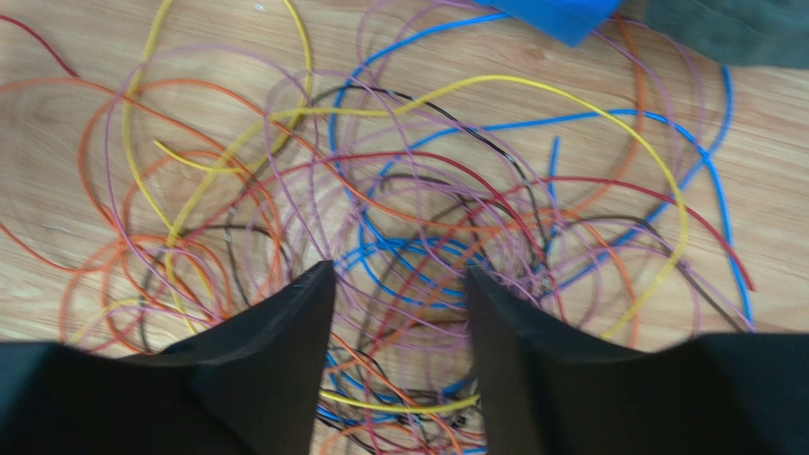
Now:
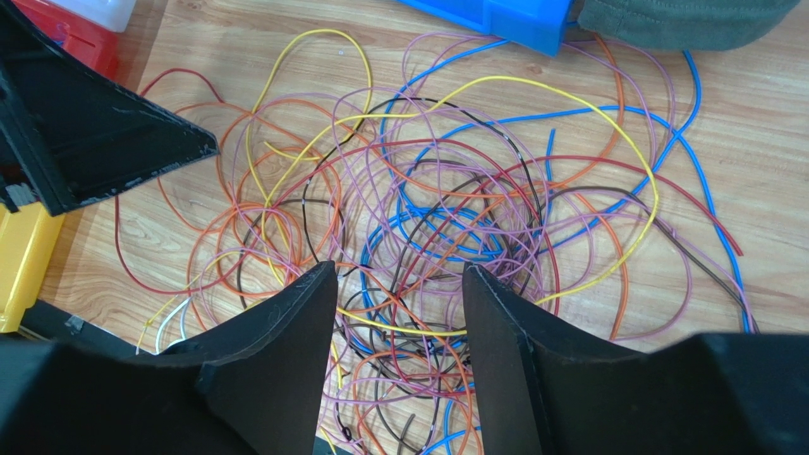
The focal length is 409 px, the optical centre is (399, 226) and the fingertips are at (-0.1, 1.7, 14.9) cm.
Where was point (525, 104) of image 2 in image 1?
[522, 101]
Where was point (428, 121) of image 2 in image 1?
[397, 122]
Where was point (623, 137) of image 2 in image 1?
[642, 152]
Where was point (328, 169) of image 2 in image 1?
[257, 183]
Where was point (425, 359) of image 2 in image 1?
[408, 428]
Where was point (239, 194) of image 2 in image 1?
[126, 217]
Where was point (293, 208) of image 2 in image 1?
[211, 237]
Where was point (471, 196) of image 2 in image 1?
[458, 228]
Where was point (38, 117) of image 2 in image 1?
out of view
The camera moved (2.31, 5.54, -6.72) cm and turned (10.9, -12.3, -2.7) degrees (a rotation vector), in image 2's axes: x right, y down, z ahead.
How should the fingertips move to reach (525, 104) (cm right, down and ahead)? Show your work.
Same point in image 1: (522, 101)
Lens distortion: small
With the camera's turn undone = (522, 101) rotated by (-10.9, 12.3, 2.7) degrees = (623, 183)
Shift in x = 623 - 525 = 98 px
Pixels from centre = 623 - 399 = 224 px
Depth = (focal length * move right - pixels from centre * move ahead) / shift = (409 * 2.31 - 224 * (-6.72)) / 98 = (944.79 - (-1505.28)) / 98 = 2450.07 / 98 = 25.0 cm
Right of the camera = (x - centre x) * depth / focal length = (525 - 399) * 25.0 / 409 = 7.7 cm
Down from the camera = (y - centre y) * depth / focal length = (104 - 226) * 25.0 / 409 = -7.5 cm
Offset = (right, down, depth) - fingertips = (7.7, -7.5, 25.0) - (-0.1, 1.7, 14.9) = (7.8, -9.2, 10.1) cm
Would closing now pinch that exact spot? no
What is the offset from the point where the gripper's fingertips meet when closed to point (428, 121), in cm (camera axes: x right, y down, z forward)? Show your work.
Same point in image 1: (397, 122)
Lens distortion: small
With the camera's turn undone = (397, 122) rotated by (-10.9, 12.3, 2.7) degrees = (488, 203)
Shift in y = 203 - 121 = 82 px
Pixels from centre = 203 - 226 = -23 px
Depth = (focal length * move down - pixels from centre * move ahead) / shift = (409 * 5.54 - (-23) * (-6.72)) / 82 = (2265.86 - 154.56) / 82 = 2111.3 / 82 = 25.7 cm
Right of the camera = (x - centre x) * depth / focal length = (428 - 399) * 25.7 / 409 = 1.8 cm
Down from the camera = (y - centre y) * depth / focal length = (121 - 226) * 25.7 / 409 = -6.6 cm
Offset = (right, down, depth) - fingertips = (1.8, -6.6, 25.7) - (-0.1, 1.7, 14.9) = (1.9, -8.3, 10.8) cm
Would closing now pinch that exact spot? no
